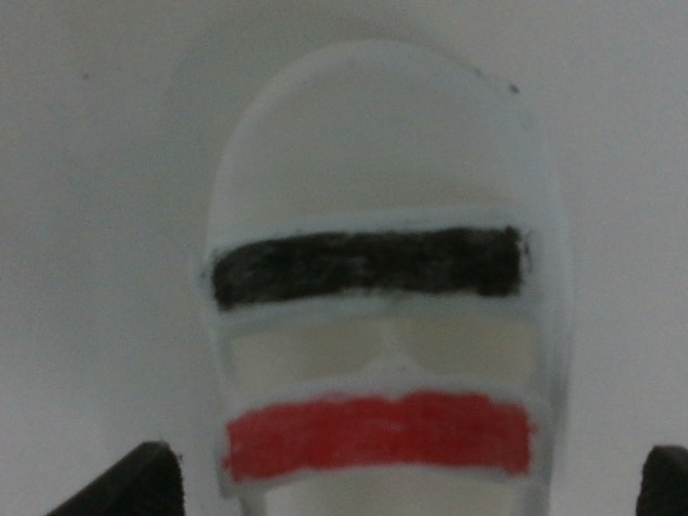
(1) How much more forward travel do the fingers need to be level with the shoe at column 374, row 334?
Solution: 0.8 centimetres
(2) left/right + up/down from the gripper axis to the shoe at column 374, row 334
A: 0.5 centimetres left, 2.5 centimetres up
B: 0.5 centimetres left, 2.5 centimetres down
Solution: A
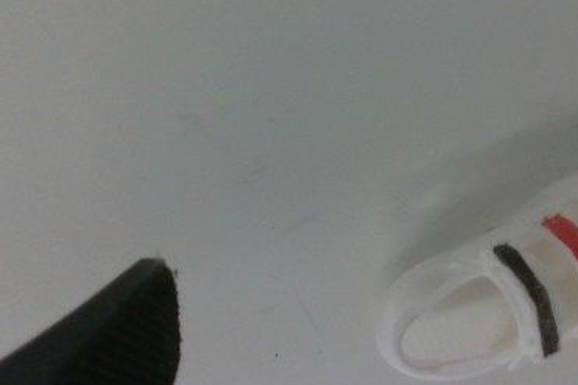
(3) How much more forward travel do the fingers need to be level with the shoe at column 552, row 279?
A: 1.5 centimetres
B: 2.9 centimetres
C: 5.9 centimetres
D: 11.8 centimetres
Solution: D
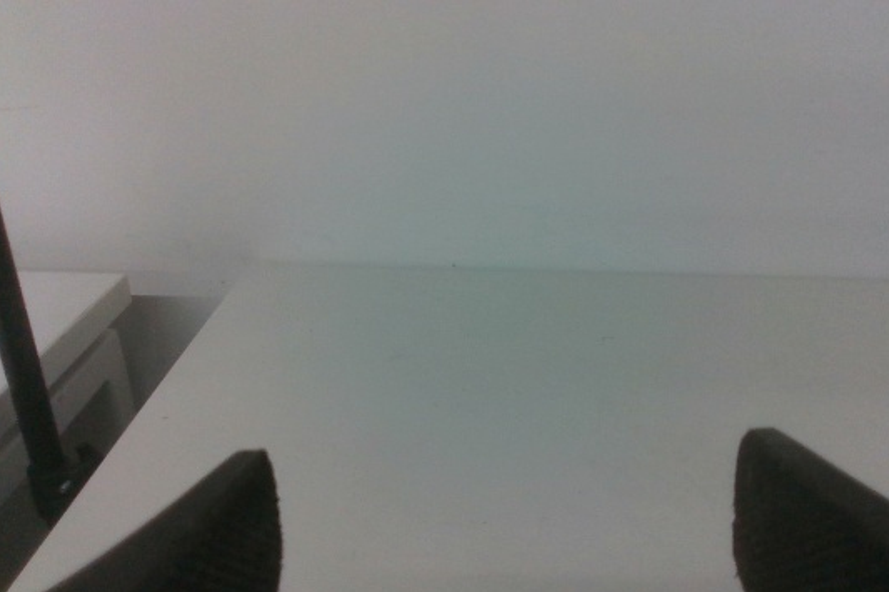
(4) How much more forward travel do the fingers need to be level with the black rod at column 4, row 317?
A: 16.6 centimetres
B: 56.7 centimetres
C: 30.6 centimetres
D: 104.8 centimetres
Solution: C
